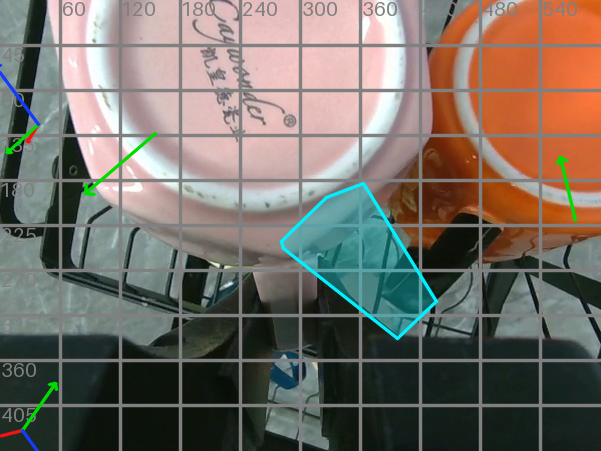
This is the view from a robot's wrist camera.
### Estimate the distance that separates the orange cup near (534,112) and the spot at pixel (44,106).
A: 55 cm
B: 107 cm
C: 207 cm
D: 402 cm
A

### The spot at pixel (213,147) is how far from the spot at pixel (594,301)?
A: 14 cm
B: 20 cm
B

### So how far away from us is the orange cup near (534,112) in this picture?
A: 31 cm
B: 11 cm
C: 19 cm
B

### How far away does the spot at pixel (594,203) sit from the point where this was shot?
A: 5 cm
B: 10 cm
B

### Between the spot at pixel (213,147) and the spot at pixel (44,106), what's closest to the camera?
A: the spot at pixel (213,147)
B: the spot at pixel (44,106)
A

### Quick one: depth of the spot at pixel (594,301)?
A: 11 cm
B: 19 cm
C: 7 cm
B

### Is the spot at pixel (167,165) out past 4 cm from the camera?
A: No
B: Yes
B

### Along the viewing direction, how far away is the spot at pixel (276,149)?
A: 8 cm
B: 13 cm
A

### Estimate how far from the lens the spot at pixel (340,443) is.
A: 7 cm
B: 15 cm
A

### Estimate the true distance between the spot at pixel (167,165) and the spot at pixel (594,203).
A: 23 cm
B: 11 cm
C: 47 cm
B

